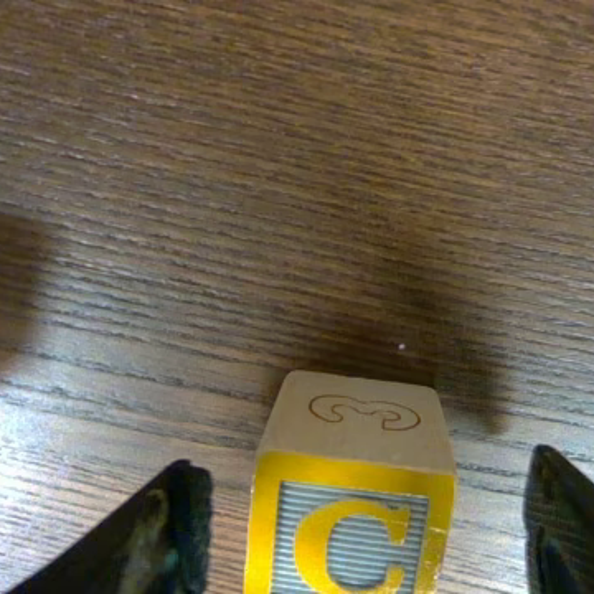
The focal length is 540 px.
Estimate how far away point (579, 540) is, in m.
0.077
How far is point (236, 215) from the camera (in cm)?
10.0
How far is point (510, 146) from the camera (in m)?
0.094
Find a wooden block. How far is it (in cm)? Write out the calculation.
Location: (353, 480)
Endpoints: (254, 480), (452, 502)
Apparent size = √((452 - 254)² + (502 - 480)²) = 199 px
Real size ≈ 2.9 cm
Depth = focal length · real size / apparent size = 540 · 2.9 / 199 = 7.9 cm
